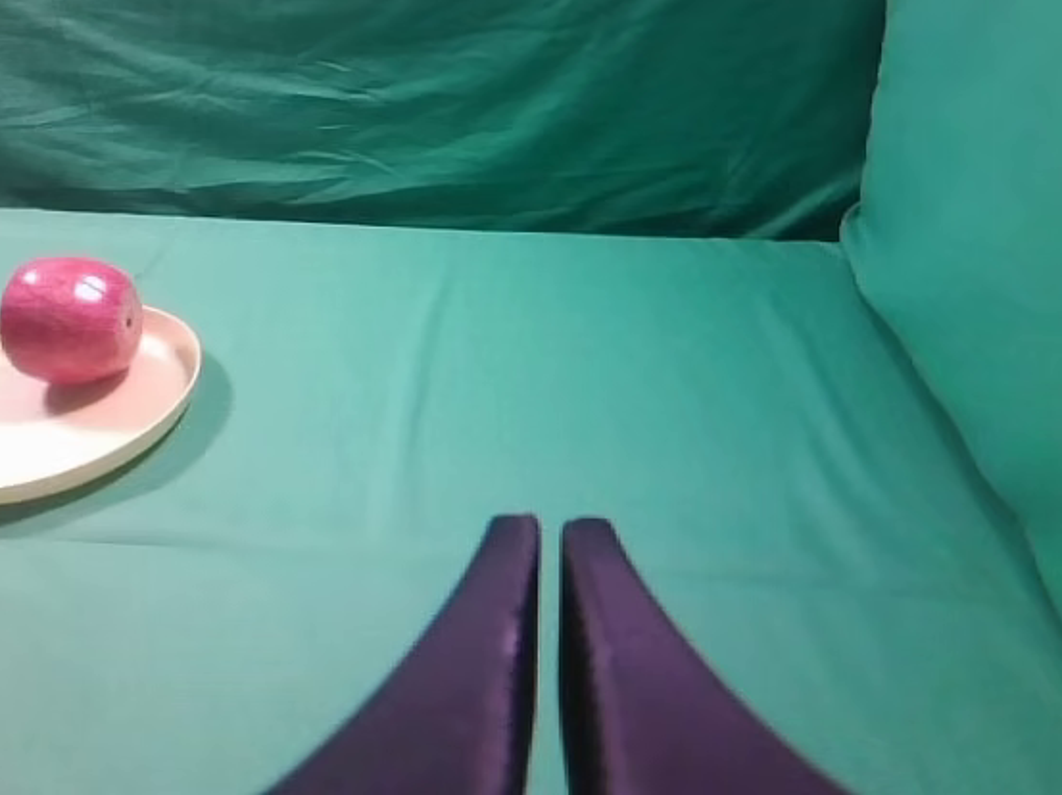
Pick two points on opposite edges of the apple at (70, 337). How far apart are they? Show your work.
Actual size ≈ 7.5 cm
Edge pixels: (70, 258), (70, 385)
Size in the image = 385 − 258 = 127 px
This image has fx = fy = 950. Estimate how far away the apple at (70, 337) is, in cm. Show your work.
Distance from the camera = focal length × actual size ÷ size in the image = 950 × 7.5 ÷ 127 = 56.1 cm
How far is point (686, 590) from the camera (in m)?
0.462
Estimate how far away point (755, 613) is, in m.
0.451
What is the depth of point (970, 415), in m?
0.520
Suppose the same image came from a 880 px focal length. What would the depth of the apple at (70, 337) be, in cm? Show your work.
Distance from the camera = focal length × actual size ÷ size in the image = 880 × 7.5 ÷ 127 = 52.0 cm
